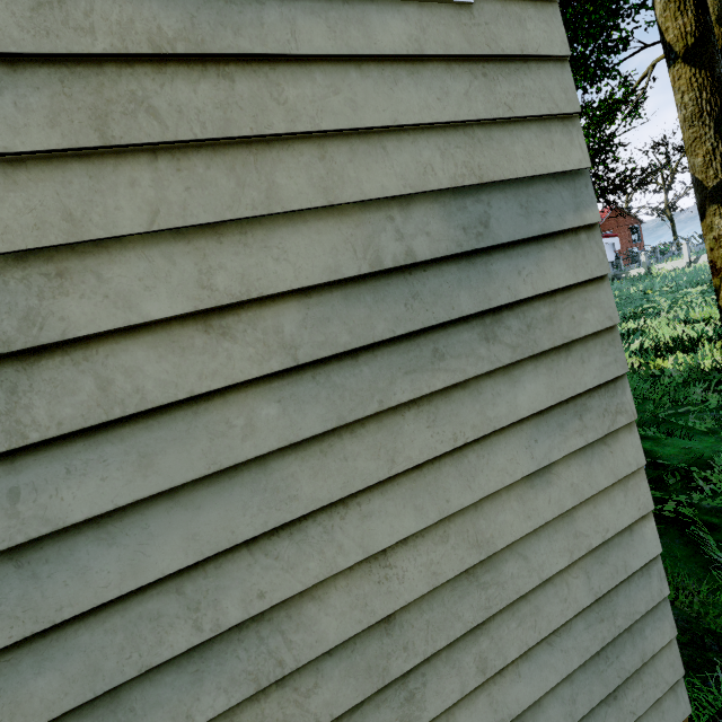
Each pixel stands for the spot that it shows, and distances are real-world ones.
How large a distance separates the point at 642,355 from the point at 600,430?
9.91 meters

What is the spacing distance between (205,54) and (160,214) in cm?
53

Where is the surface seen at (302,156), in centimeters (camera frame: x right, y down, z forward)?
(-20, -70, 124)

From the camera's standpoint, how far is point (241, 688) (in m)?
1.18

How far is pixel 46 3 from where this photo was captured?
3.23 ft

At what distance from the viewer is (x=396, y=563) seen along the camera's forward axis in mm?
1379

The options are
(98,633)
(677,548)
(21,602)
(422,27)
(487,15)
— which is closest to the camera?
(21,602)

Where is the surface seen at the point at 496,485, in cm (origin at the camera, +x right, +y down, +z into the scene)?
(58, 53, 153)

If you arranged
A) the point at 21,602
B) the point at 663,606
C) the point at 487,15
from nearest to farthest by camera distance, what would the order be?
1. the point at 21,602
2. the point at 487,15
3. the point at 663,606

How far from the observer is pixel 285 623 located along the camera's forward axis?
1234mm

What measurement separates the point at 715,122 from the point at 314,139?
9905mm

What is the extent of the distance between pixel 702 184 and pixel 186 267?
411 inches

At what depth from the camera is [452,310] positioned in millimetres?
1442

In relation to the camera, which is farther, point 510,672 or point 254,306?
point 510,672

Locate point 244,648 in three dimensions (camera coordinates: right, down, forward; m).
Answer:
(-0.38, 0.94, 1.19)

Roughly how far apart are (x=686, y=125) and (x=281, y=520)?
10652 millimetres

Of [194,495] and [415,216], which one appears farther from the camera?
[415,216]

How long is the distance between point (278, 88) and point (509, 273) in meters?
1.11

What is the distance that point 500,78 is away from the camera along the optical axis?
4.99 ft

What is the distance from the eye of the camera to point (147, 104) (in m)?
1.07

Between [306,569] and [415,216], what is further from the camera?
[415,216]

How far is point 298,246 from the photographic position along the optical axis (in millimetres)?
1230

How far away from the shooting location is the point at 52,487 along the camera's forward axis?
1.00m
